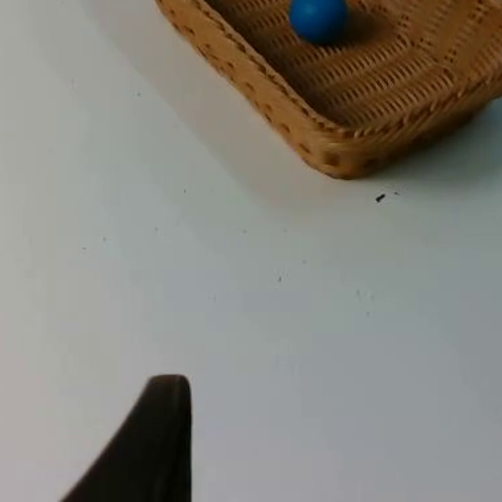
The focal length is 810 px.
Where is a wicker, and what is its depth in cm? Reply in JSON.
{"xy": [433, 45], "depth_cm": 61.5}
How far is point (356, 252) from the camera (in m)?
0.493
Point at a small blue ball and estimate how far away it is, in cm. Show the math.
Location: (319, 5)
Endpoints: (289, 13), (346, 13)
Size in pixels = 346 - 289 = 57 px
Actual size ~ 4.2 cm
Distance = focal length * actual size / size in pixels = 810 * 4.2 / 57 = 59.7 cm
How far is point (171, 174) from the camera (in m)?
0.528
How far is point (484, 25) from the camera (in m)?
0.576
